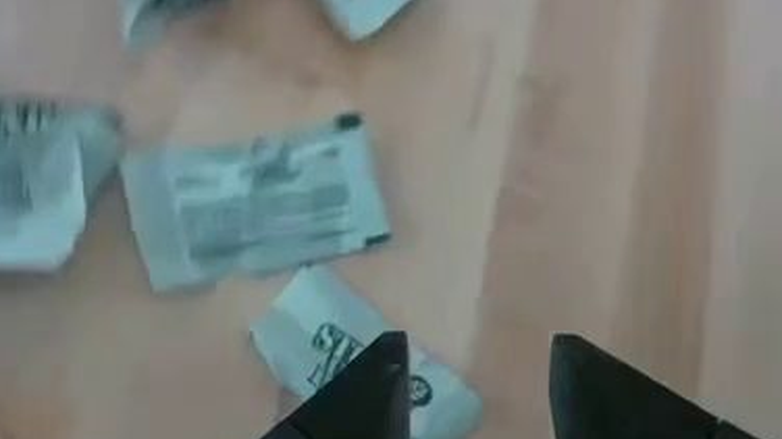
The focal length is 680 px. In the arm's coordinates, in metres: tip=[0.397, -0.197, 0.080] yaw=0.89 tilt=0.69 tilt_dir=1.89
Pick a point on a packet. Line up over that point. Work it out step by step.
Packet: at (321, 325)
Where the gripper would land: (354, 373)
Offset right in the image ≈ -0.009 m
Offset up in the image ≈ 0.011 m
Image right, in the arm's axes = (cos(yaw), sin(yaw)) = (cos(0.89), sin(0.89)) = (0.629, 0.777)
Image up, in the arm's axes = (-sin(yaw), cos(yaw)) = (-0.777, 0.629)
Move = offset right × image right + offset up × image up = -0.009 × (0.629, 0.777) + 0.011 × (-0.777, 0.629) = (-0.014, 0.000) m
Target = tip + move = (0.397, -0.197) + (-0.014, 0.000) = (0.383, -0.197) m
Distance to move = √((-0.014)² + 0.000²) = 0.014 m
Lined up before the move (within 0.02 m)? 0.014 < 0.02, so yes
